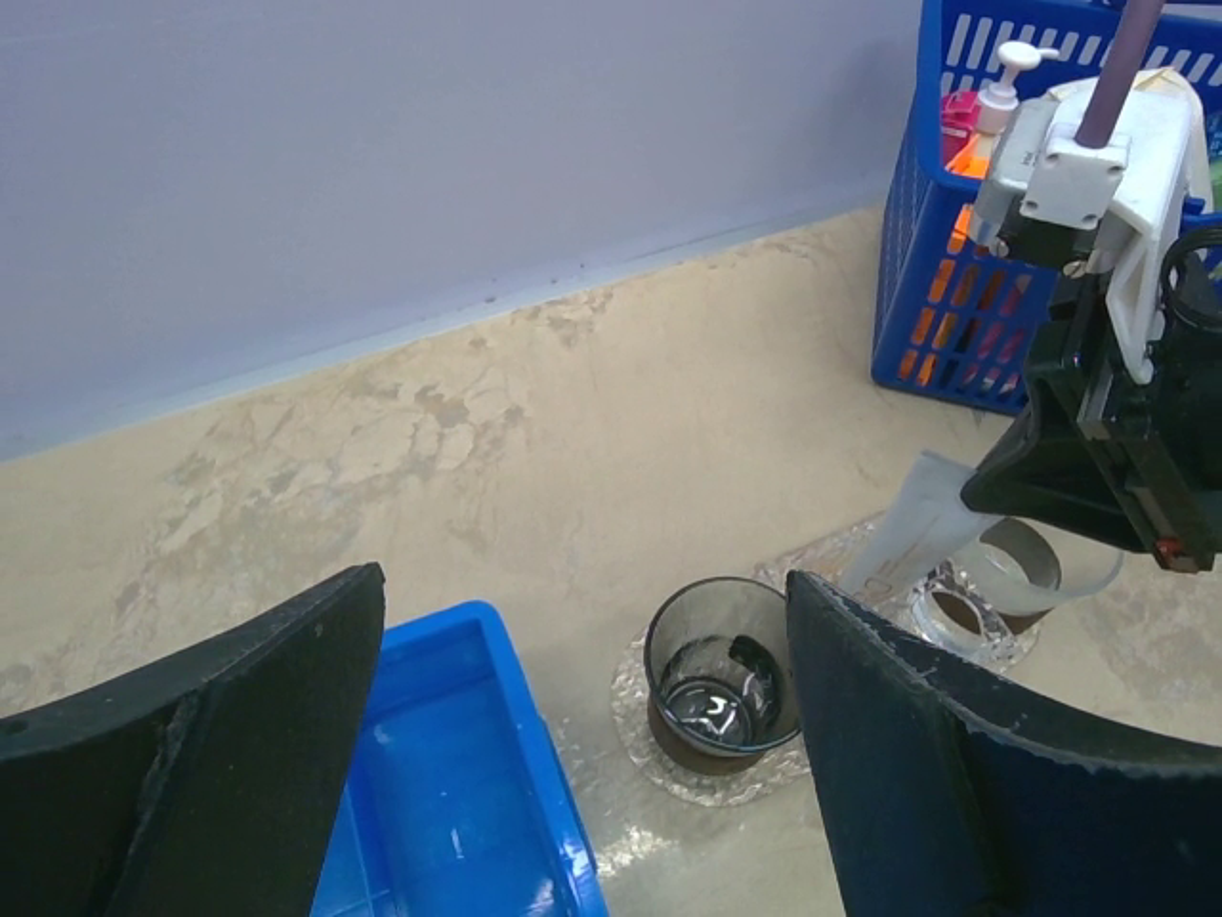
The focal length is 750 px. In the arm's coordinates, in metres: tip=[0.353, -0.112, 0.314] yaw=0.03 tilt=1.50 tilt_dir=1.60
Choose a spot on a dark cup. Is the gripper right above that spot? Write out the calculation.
Dark cup: pixel (722, 705)
Where the gripper would land: (595, 863)
Gap right in the picture ≈ 0.068 m
Gap up in the picture ≈ 0.072 m
Picture right, in the arm's axes = (cos(yaw), sin(yaw)) = (cos(0.03), sin(0.03)) = (1.000, 0.030)
Picture up, in the arm's axes = (-sin(yaw), cos(yaw)) = (-0.030, 1.000)
Move = gap right × picture right + gap up × picture up = 0.068 × (1.000, 0.030) + 0.072 × (-0.030, 1.000) = (0.066, 0.074) m
Target = tip + move = (0.353, -0.112) + (0.066, 0.074) = (0.419, -0.038) m
Length of the move = √(0.066² + 0.074²) = 0.099 m
Lined up (within 0.02 m)? 0.099 ≥ 0.02, so no
